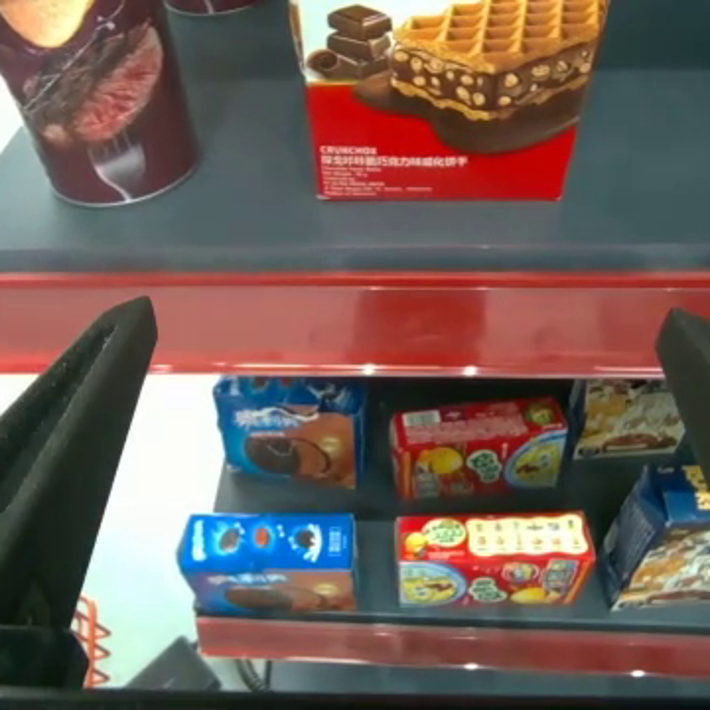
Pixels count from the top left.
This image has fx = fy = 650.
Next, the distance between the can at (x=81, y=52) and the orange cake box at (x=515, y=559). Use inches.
Best guess: 17.1 inches.
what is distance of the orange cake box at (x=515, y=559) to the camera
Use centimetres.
Roughly 49.5 centimetres.
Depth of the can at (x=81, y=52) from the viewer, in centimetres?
Looks like 21.7 centimetres.
